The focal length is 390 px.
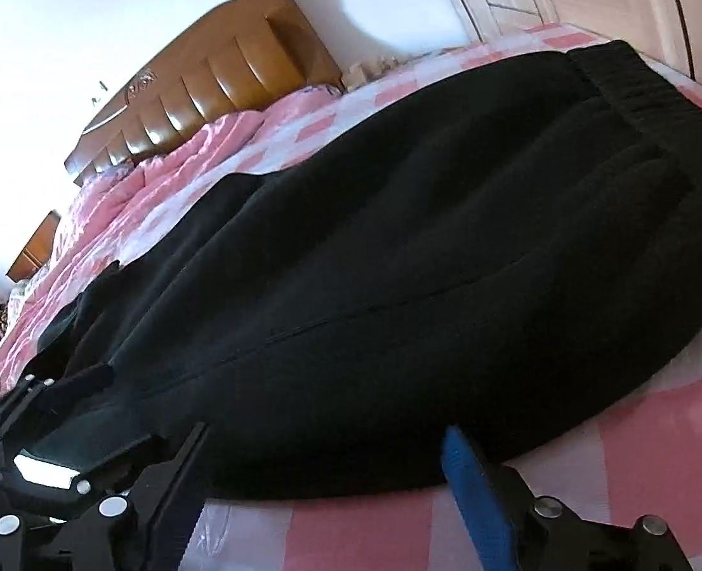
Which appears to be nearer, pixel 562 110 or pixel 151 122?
pixel 562 110

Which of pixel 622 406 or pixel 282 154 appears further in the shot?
pixel 282 154

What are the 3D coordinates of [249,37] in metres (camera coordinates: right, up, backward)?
(-0.411, 1.085, -1.407)

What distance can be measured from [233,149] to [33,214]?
2.360 metres

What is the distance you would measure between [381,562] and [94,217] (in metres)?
1.622

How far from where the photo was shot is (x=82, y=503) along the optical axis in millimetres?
96

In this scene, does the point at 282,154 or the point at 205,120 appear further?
the point at 205,120

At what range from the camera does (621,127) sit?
130 mm

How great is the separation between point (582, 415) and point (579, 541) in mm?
52

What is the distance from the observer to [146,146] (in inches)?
69.86

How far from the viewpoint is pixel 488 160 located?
17.3cm

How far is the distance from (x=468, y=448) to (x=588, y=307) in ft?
0.184

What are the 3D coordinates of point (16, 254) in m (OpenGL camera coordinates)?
(-3.035, 0.400, -2.607)

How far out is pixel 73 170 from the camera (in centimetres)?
195.8

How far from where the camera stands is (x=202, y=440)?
0.095 metres

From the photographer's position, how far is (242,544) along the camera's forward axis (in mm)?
121

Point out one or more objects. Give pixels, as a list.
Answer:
- pants [423,292]
- ribbed elastic waistband [645,95]

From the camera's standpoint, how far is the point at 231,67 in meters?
1.485
